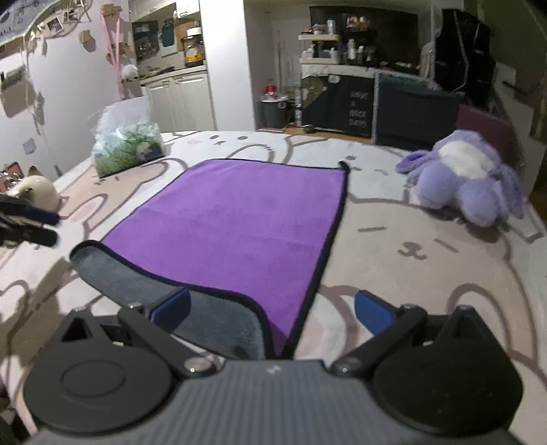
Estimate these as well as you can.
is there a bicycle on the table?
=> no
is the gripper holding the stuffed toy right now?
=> no, it isn't touching it
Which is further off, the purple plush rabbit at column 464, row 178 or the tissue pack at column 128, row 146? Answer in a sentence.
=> The tissue pack lies farther out.
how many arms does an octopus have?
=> eight
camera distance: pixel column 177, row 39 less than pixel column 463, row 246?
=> no
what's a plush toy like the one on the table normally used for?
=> playing and cuddling
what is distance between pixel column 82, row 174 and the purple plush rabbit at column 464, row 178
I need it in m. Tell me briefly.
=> Roughly 0.848 metres.
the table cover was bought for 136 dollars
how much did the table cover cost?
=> 136 dollars
